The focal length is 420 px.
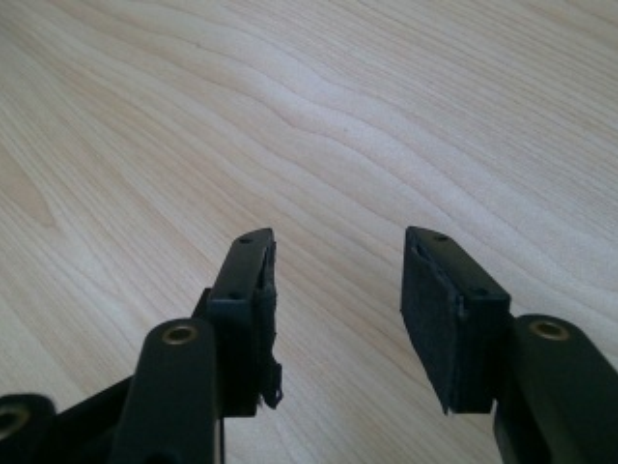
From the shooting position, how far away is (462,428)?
5.83 inches

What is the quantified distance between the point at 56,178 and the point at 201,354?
0.179 m

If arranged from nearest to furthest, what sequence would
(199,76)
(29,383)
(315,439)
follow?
(315,439) → (29,383) → (199,76)

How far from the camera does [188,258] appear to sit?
0.593 ft

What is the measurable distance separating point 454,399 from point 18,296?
19.4 centimetres

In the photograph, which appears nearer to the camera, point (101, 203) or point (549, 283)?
point (549, 283)

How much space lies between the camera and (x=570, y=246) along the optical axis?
0.522 feet

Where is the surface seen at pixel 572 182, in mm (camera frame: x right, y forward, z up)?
(104, 165, 19)

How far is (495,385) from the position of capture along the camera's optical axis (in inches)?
2.95

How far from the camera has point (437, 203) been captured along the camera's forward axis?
0.171m

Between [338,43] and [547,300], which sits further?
[338,43]

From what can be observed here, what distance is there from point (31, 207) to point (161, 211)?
0.068 m

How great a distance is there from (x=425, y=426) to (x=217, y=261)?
103mm

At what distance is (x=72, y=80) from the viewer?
0.218 metres

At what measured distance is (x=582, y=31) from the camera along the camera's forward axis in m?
0.181

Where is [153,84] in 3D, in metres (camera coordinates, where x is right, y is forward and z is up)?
(-0.078, 0.209, 0.074)

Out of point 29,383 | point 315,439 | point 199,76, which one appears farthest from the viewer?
point 199,76

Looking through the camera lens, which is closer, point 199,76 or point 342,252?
point 342,252

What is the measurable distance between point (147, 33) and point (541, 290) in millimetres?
222

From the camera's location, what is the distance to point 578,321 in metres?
0.152

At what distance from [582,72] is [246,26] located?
155 mm

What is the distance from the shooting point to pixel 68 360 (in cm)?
17.6

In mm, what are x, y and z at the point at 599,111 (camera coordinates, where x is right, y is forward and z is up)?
(118, 171, 49)
